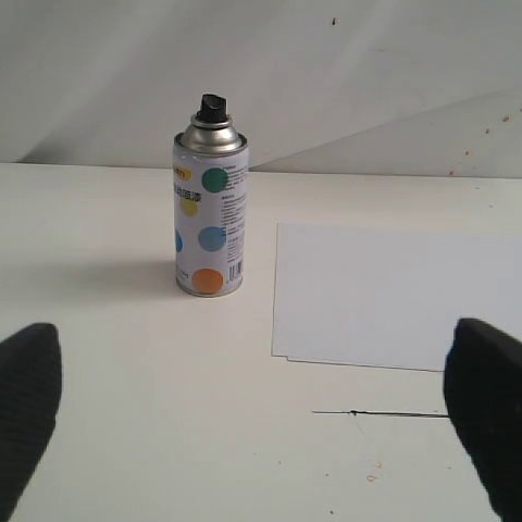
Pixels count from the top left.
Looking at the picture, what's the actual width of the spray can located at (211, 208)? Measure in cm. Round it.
6 centimeters wide.

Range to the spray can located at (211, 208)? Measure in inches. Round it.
Depth: 17 inches.

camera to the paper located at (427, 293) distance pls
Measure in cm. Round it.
About 48 centimeters.

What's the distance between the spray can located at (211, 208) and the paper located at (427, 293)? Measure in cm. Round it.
21 centimeters

